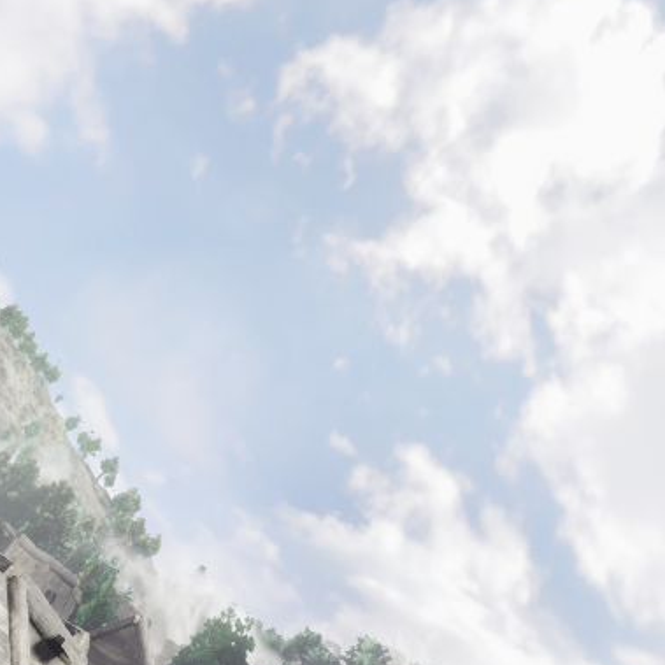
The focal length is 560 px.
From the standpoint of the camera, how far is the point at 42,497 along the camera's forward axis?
76.2 metres

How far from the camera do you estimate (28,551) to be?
26403mm

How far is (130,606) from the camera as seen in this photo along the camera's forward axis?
47816mm

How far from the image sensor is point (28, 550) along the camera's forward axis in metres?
26.4

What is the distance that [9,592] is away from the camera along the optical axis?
883cm

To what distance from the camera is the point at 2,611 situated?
8.36 metres

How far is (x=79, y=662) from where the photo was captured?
406 inches
